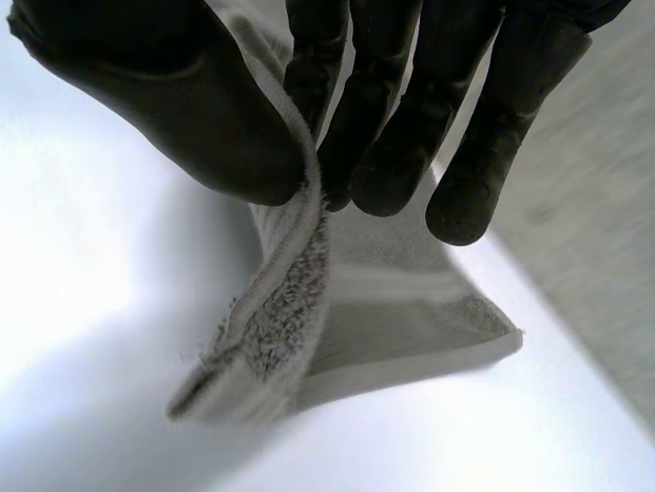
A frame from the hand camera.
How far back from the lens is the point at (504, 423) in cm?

The camera is 35.5 centimeters from the point at (504, 423).

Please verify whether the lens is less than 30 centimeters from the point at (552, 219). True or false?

False.

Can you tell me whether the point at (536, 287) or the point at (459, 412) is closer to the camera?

Going with the point at (459, 412).

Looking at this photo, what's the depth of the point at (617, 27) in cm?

It's 49.4 centimeters away.

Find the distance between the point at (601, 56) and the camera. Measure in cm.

Around 50.8 centimeters.

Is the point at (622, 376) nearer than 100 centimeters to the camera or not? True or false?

True.

